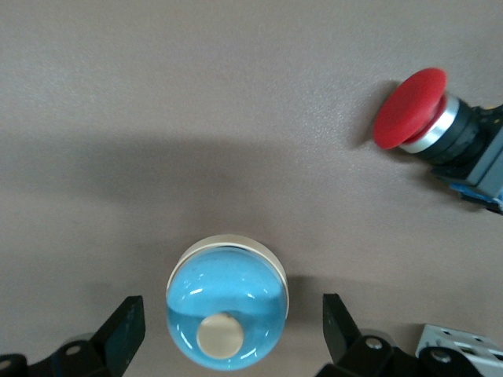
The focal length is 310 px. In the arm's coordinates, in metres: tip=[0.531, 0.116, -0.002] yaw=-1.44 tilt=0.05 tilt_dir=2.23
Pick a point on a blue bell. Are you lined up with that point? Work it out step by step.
Blue bell: at (226, 311)
Going straight down, the gripper lands at: (233, 300)
Offset right in the image ≈ 0.001 m
Offset up in the image ≈ 0.012 m (as if seen from straight overhead; perspective puts the point's pixel below the landing spot)
Image right, in the arm's axes = (cos(yaw), sin(yaw)) = (cos(-1.44), sin(-1.44)) = (0.130, -0.991)
Image up, in the arm's axes = (-sin(yaw), cos(yaw)) = (0.991, 0.130)
Move = offset right × image right + offset up × image up = 0.001 × (0.130, -0.991) + 0.012 × (0.991, 0.130) = (0.012, 0.001) m
New position = tip + move = (0.531, 0.116) + (0.012, 0.001) = (0.543, 0.117) m
Distance to move = √(0.012² + 0.001²) = 0.012 m
Lined up (within 0.02 m)? 0.012 < 0.02, so yes
